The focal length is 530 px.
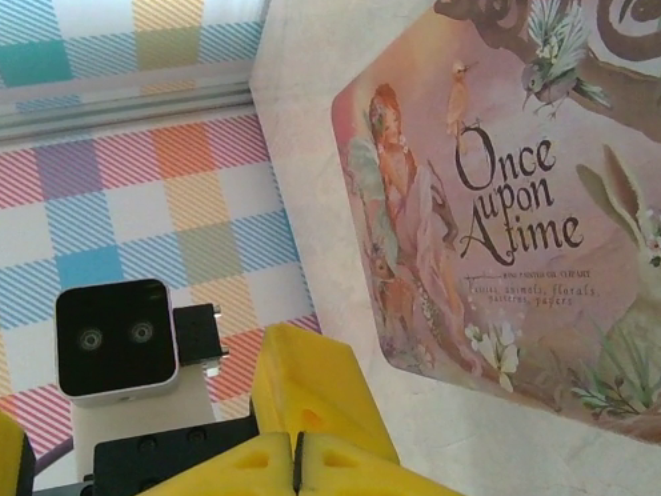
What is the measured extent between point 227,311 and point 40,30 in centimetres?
44.1

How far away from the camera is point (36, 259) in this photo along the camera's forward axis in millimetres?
718

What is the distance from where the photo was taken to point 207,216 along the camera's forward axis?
0.809m

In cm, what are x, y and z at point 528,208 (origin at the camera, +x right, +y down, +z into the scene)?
(7.5, -1.5, 20.7)

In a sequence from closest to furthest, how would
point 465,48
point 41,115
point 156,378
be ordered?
1. point 156,378
2. point 465,48
3. point 41,115

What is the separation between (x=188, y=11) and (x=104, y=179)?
0.283 metres

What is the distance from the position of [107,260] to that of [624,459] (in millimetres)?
672

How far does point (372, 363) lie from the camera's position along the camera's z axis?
603mm

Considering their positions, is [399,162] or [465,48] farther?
[399,162]

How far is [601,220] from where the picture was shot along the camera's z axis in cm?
17.7

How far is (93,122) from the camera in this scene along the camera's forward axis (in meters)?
0.781

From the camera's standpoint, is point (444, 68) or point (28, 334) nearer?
point (444, 68)

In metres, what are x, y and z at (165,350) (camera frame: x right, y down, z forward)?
(-0.060, 0.037, 0.184)

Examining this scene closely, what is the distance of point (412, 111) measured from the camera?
10.36 inches

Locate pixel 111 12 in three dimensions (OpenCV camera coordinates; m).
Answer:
(-0.264, -0.284, 0.617)

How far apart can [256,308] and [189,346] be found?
60.8 centimetres

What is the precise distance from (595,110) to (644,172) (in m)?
0.025

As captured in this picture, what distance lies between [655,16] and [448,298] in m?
0.153

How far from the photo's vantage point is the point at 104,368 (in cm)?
17.5

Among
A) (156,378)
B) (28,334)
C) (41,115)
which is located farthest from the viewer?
(41,115)

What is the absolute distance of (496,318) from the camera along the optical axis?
23.9 centimetres

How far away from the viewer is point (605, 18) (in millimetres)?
160

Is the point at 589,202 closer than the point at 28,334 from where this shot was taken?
Yes
